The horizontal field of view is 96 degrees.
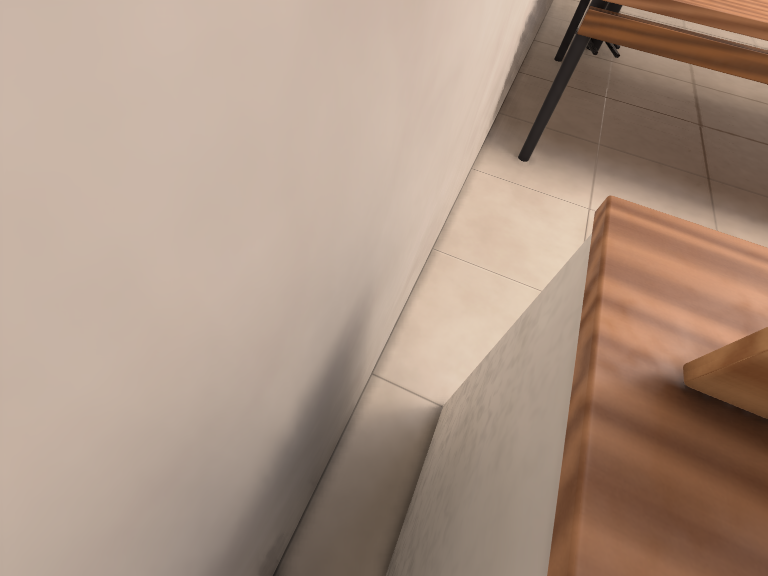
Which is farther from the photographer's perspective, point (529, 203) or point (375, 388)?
point (529, 203)

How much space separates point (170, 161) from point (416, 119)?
359 millimetres

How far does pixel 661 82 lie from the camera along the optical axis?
2.497 metres

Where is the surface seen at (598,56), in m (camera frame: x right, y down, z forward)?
(1.650, -1.781, 2.653)

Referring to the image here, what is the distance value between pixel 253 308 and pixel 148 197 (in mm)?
115

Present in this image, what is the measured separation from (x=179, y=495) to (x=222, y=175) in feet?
0.724

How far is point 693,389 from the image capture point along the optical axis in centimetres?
26.7

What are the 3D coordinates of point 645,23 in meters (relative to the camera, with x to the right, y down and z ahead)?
(0.927, -0.938, 1.223)

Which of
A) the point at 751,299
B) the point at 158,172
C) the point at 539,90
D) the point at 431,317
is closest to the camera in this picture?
the point at 158,172

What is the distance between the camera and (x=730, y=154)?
6.701 ft

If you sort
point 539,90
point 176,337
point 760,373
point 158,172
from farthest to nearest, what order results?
point 539,90, point 760,373, point 176,337, point 158,172

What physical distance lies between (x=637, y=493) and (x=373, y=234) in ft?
1.159

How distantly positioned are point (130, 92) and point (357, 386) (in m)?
0.880

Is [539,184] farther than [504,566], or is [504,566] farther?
[539,184]

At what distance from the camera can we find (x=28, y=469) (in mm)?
124

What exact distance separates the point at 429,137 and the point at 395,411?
2.671 feet

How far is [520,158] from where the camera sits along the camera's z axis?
183.0cm

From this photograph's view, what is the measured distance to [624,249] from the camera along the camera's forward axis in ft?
1.130

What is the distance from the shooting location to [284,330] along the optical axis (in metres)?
0.297

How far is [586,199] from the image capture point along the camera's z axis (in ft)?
5.592

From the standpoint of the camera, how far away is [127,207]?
0.395 feet

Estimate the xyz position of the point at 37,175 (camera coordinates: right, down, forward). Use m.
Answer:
(-0.093, -0.030, 0.093)

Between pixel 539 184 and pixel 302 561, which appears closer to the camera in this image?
pixel 302 561
